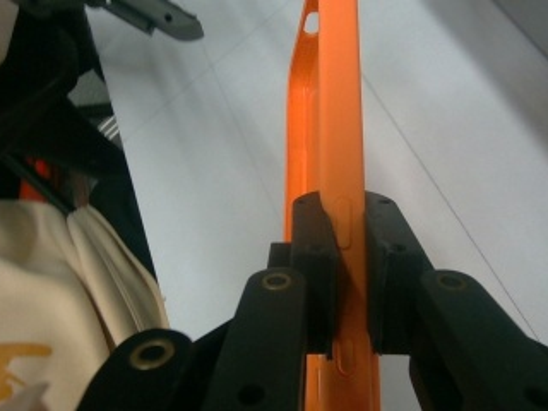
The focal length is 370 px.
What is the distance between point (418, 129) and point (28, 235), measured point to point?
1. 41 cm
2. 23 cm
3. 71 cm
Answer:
1
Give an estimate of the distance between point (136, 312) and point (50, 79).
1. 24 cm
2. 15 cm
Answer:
1
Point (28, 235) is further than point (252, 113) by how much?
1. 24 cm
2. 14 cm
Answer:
2
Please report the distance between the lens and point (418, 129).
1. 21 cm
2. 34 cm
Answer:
1
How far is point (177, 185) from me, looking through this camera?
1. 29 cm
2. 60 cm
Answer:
1
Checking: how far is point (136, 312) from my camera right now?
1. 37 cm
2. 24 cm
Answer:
1
